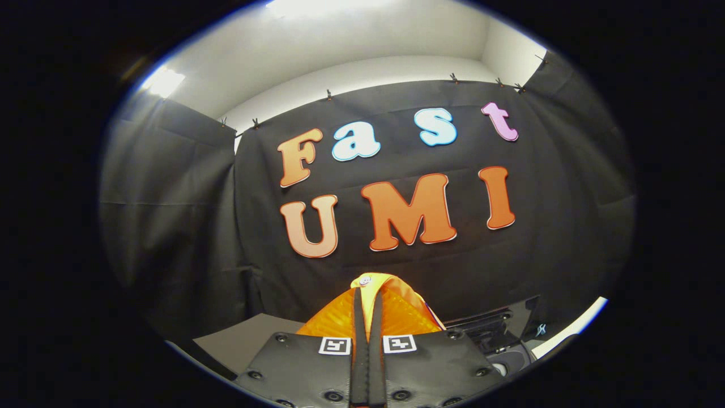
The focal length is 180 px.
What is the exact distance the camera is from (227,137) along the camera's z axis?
0.79m

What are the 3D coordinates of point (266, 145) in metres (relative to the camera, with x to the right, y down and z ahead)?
(-0.629, -0.443, 0.946)

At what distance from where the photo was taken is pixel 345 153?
2.797 feet

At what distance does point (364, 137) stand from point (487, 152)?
2.036 ft

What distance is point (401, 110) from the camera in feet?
2.69

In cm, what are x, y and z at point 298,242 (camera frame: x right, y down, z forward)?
(-33.9, 19.7, 84.0)

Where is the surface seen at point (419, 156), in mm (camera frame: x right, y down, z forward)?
(235, -266, 775)

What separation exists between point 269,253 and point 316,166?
23.39 inches

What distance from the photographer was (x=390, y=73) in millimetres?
1094

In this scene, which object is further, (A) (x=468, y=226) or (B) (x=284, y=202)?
(B) (x=284, y=202)

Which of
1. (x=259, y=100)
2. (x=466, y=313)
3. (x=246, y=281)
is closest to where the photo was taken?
(x=466, y=313)

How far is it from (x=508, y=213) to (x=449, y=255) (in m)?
0.37

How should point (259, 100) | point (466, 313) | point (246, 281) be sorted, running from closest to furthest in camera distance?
point (466, 313)
point (246, 281)
point (259, 100)

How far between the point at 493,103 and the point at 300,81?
5.553ft

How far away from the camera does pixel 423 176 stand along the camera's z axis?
757mm

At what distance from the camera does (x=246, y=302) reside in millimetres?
719

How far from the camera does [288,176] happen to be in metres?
0.89

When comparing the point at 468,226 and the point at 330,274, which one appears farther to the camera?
the point at 330,274

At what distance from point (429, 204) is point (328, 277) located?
60.0cm

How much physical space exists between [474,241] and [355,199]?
0.58 meters

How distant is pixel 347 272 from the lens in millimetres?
783

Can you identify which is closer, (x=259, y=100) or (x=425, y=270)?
(x=425, y=270)

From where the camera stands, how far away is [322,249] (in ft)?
2.67
